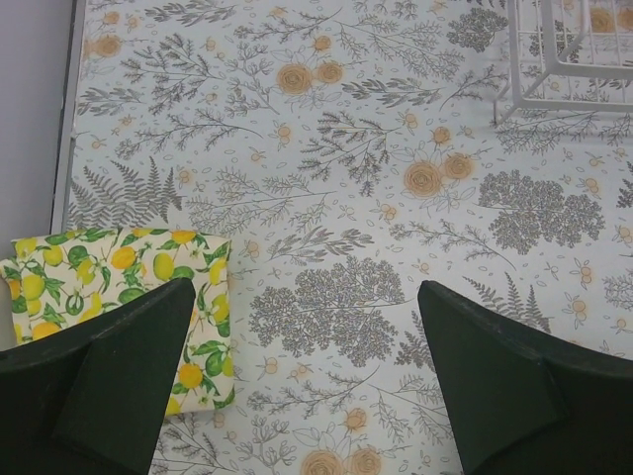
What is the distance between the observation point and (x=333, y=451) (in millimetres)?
357

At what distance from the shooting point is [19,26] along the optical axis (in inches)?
15.93

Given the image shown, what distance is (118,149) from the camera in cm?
42.1

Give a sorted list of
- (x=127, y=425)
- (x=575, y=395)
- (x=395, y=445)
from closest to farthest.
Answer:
(x=575, y=395), (x=127, y=425), (x=395, y=445)

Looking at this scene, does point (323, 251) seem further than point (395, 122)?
No

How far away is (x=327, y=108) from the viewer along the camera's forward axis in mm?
428

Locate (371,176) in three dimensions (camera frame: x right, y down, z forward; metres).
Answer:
(0.066, -0.068, 0.411)

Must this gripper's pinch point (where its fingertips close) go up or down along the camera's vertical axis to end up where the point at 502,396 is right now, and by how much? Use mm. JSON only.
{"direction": "down", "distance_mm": 17}

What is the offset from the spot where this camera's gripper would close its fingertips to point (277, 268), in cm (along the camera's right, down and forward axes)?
(-3.0, 1.0, 24.3)

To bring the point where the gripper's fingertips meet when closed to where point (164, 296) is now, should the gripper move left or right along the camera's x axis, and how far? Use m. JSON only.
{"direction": "left", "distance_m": 0.044}

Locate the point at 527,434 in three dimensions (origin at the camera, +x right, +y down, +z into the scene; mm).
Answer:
(44, 39, 77)

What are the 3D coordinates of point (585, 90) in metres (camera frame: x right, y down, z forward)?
(0.310, -0.169, 0.429)

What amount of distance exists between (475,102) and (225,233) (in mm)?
309

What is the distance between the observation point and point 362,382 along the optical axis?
1.212 feet

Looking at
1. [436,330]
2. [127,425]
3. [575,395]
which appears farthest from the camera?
[436,330]

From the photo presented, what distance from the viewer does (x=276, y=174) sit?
1.354ft

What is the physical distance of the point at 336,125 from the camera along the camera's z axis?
0.423 m

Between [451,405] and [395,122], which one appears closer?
[451,405]

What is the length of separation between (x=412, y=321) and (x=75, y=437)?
34.1 cm

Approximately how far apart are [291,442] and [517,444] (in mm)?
320

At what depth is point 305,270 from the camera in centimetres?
39.2

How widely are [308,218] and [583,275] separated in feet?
0.933

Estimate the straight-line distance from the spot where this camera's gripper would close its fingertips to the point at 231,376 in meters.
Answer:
0.237

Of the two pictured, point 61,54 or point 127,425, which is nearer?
point 127,425

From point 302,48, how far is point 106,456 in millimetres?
448

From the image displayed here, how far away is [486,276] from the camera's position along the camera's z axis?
1.274 feet

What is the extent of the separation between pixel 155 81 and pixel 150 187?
0.416 ft
